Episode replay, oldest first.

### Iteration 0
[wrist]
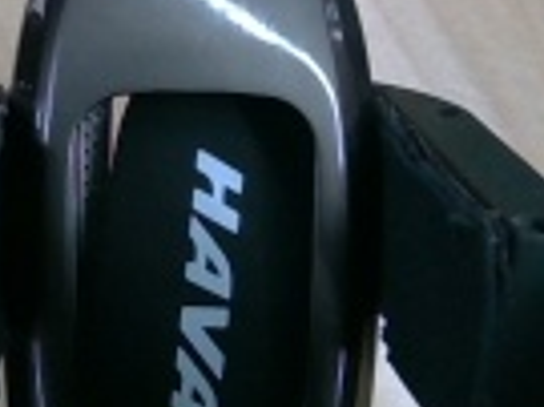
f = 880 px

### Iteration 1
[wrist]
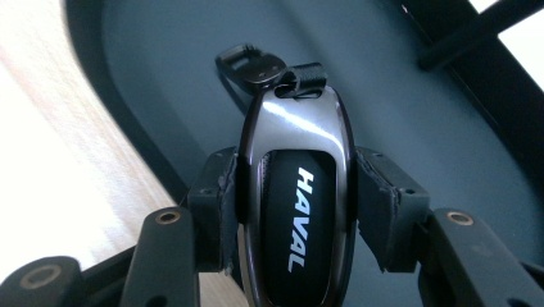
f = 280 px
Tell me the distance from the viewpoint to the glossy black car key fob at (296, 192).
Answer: Around 8.8 cm.
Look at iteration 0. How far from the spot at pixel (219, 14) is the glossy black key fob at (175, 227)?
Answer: About 2.2 cm apart.
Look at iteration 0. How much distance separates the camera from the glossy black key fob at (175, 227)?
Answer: Looks like 8.9 cm.
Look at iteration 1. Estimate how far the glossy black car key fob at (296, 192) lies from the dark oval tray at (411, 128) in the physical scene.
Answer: roughly 9.3 cm
